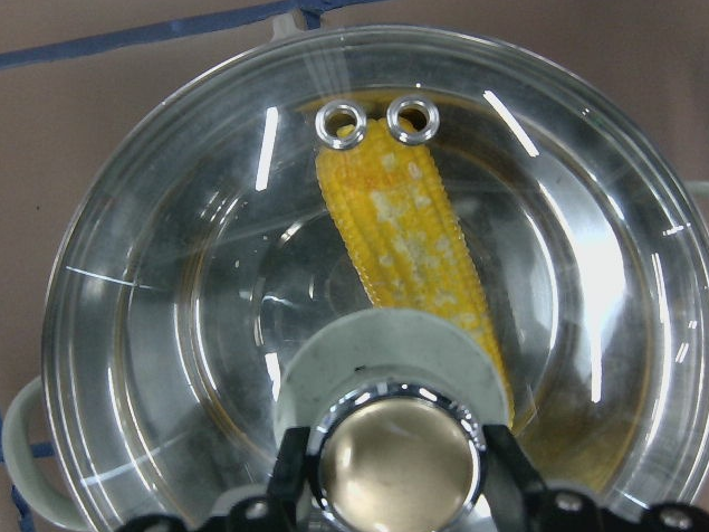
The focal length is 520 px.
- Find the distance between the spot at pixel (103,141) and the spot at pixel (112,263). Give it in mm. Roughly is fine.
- approximately 155 millimeters
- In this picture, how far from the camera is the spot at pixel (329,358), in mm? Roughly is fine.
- approximately 147 millimeters
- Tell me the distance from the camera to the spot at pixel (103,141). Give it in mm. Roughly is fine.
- approximately 308 millimeters
